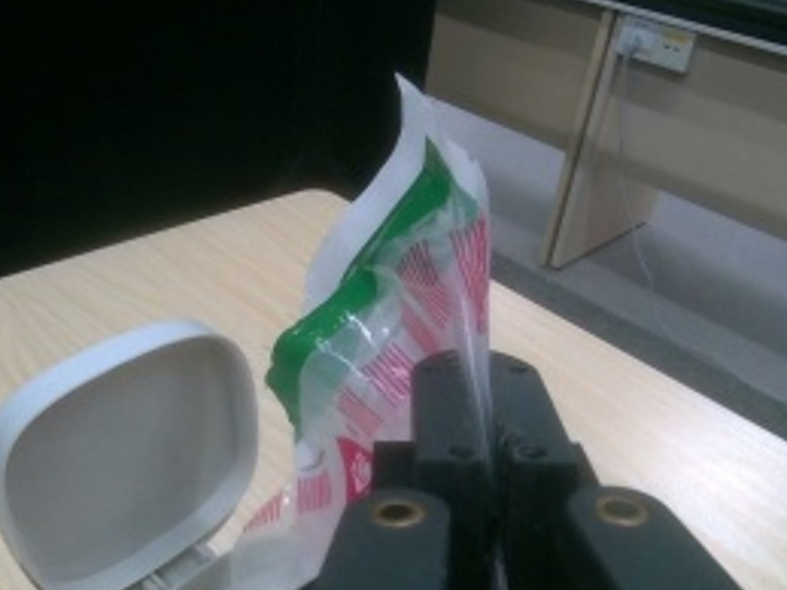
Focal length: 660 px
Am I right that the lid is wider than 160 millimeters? No
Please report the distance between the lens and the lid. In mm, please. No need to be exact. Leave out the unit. 176
